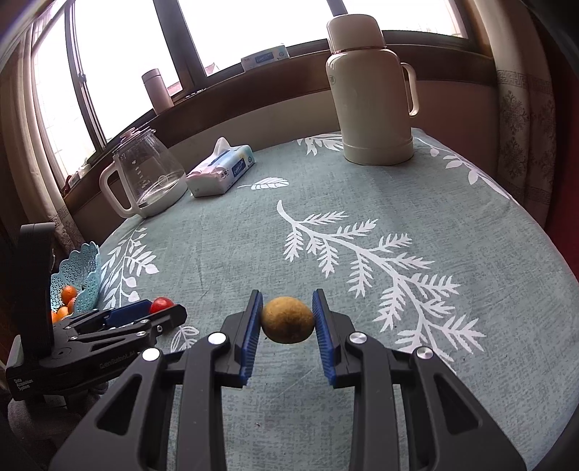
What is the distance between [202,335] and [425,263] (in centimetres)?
19.8

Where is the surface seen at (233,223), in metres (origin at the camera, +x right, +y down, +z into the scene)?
(-0.071, -0.022, 0.289)

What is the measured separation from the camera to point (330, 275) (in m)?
0.181

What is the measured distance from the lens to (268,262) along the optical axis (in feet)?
0.713

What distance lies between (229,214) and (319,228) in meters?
0.141

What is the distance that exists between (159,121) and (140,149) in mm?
246

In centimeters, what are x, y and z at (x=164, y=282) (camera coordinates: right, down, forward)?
(-15.3, 5.3, 24.4)

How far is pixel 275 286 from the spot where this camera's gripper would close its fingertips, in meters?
0.065

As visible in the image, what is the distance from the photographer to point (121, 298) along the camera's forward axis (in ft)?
0.798

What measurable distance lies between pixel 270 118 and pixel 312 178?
0.344 meters

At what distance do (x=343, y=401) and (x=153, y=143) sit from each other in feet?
1.783

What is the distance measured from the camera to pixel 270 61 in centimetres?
44.5

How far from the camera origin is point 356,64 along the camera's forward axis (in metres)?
0.225

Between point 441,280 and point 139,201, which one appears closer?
point 441,280

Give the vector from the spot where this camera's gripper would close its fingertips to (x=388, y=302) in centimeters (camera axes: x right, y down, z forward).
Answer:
(7.2, 0.9, 1.6)

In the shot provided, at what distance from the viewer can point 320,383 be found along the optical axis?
0.118 metres

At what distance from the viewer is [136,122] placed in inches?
24.95

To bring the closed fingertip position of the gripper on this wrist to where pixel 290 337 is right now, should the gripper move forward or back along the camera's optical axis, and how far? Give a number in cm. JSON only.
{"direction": "back", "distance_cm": 2.6}

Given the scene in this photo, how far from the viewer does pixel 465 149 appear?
0.535 meters

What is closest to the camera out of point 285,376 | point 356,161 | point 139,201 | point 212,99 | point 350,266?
point 285,376

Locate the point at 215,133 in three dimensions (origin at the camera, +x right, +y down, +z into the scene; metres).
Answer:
(-0.210, -0.306, 0.572)

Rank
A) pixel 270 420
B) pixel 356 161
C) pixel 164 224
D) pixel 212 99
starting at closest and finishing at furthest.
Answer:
1. pixel 270 420
2. pixel 356 161
3. pixel 164 224
4. pixel 212 99

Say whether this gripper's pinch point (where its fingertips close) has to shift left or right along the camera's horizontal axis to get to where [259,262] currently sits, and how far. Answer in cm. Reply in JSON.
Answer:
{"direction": "left", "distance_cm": 2.9}

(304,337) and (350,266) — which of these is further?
(350,266)

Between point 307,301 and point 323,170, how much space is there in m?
0.228

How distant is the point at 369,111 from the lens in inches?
10.57

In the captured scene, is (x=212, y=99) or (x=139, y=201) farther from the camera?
(x=212, y=99)
